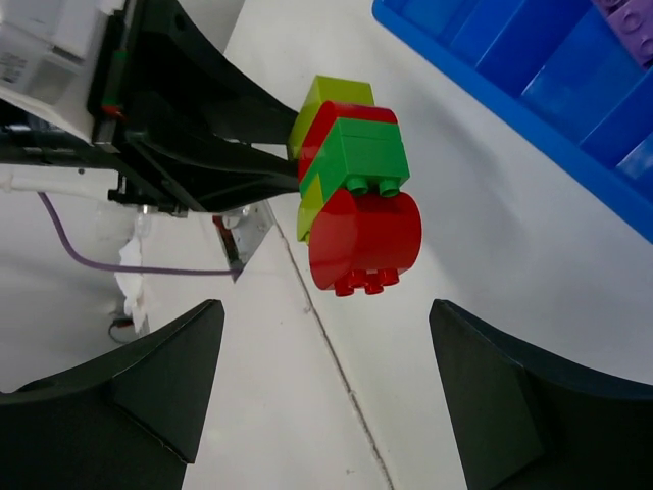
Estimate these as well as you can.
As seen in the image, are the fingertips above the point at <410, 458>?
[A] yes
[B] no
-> [A] yes
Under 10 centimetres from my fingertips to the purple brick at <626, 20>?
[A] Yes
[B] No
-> [B] No
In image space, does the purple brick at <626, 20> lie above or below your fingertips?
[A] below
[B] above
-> [B] above
